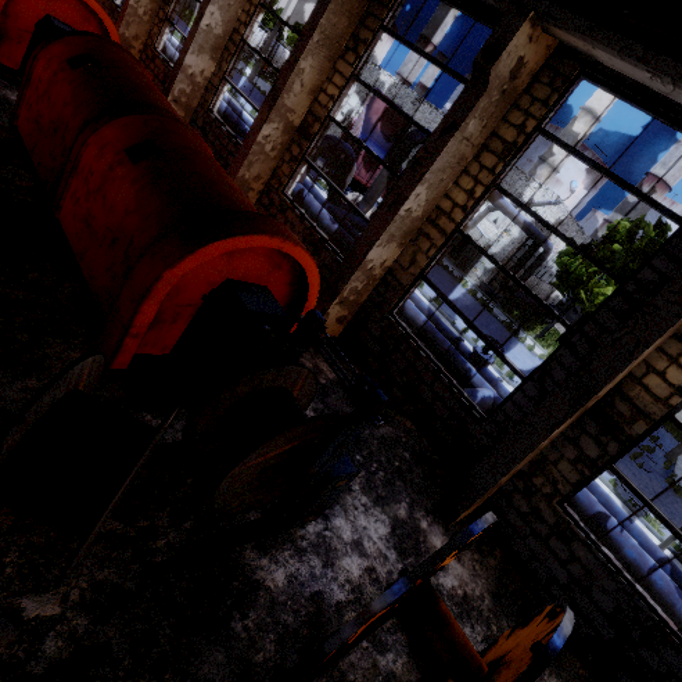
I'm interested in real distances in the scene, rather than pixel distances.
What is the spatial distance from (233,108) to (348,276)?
15054 mm

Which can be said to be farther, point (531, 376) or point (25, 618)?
point (531, 376)

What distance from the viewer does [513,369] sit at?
7.11m

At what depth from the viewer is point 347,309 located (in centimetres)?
909

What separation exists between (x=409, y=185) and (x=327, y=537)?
576 centimetres

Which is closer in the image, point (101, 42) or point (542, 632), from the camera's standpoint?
point (542, 632)

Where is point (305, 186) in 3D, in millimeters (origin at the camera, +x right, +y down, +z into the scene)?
(-1228, -5666, 16616)

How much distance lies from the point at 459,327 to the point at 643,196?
43.0 feet

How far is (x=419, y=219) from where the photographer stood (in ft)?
27.1

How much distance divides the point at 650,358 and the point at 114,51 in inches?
401

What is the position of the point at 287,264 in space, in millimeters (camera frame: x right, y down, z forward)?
(-703, -1046, 6177)

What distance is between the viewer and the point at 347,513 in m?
5.94

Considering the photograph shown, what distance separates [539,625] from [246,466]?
115 inches

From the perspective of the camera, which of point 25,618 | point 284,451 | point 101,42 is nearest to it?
point 25,618

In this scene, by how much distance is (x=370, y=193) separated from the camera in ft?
59.5

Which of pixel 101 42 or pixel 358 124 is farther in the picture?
pixel 358 124

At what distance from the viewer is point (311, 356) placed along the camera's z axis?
860 cm

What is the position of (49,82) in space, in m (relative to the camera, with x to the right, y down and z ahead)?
(-4.74, -4.24, 7.86)

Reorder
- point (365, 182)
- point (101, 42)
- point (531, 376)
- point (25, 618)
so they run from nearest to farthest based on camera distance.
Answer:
point (25, 618)
point (531, 376)
point (101, 42)
point (365, 182)

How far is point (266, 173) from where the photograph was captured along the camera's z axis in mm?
11265

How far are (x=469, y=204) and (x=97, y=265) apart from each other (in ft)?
19.4

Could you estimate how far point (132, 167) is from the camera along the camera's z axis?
6.16 metres

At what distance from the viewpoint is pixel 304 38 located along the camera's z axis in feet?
31.7
